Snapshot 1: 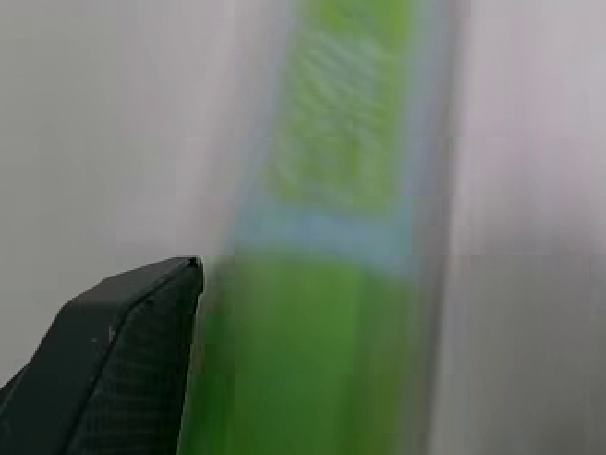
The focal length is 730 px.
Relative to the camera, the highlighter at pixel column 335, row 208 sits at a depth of 10 centimeters.
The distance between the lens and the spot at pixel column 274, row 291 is 9 centimeters.
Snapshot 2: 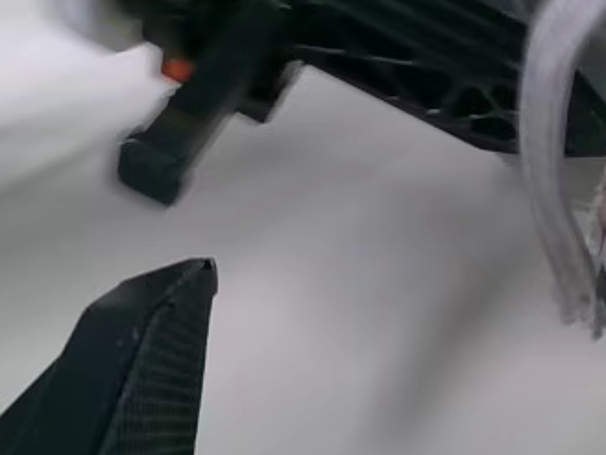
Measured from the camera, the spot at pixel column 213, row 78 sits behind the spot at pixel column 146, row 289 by 6 centimeters.
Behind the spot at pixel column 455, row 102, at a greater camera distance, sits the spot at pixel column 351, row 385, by 3 centimeters.
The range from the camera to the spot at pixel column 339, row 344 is 20 centimeters.
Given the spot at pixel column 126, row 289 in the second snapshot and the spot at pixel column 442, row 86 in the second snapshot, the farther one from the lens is the spot at pixel column 442, row 86 in the second snapshot.
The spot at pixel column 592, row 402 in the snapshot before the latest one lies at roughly 10 centimeters from the camera.
